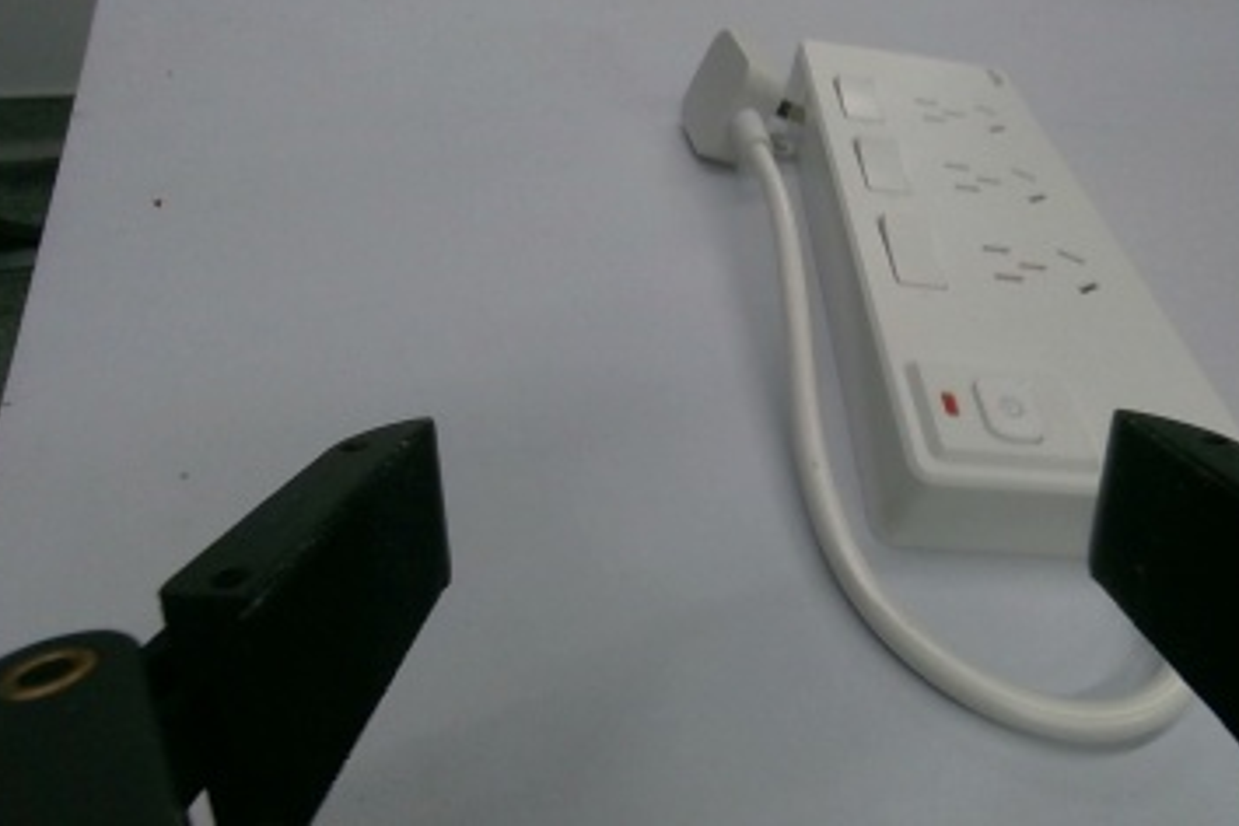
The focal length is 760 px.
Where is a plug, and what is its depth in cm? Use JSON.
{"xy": [733, 85], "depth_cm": 24.8}
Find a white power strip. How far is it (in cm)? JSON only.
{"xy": [1006, 337], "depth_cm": 18.5}
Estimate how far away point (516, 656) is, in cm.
14.0
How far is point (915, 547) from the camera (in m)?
0.170
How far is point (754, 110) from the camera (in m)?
0.251
